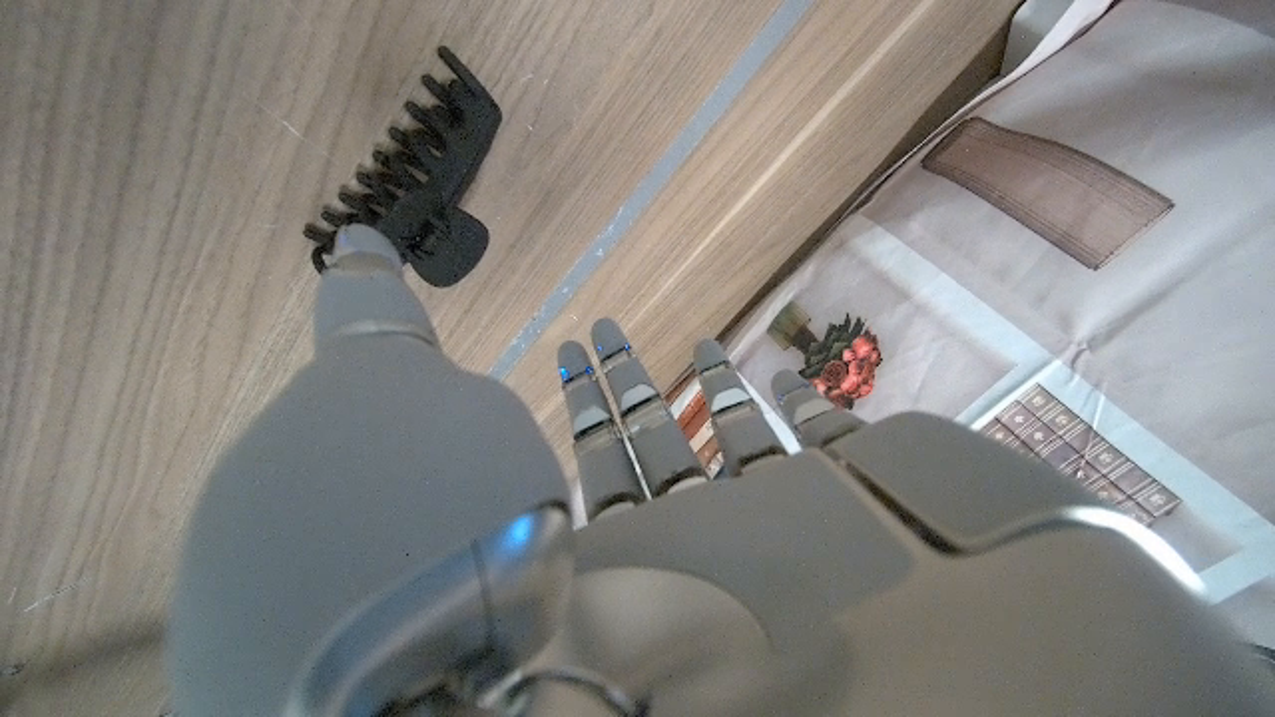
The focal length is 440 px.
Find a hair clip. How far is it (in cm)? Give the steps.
Position in the image: (411, 188)
Edge pixels: (373, 152), (489, 239)
Span in the image = sqrt((489 - 373)**2 + (239 - 152)**2) = 145 px
Actual span ~ 6.1 cm
Depth = focal length * actual span / span in the image = 440 * 6.1 / 145 = 18.5 cm
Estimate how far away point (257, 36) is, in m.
0.156
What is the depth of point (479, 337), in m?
0.327
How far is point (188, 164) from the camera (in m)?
0.171
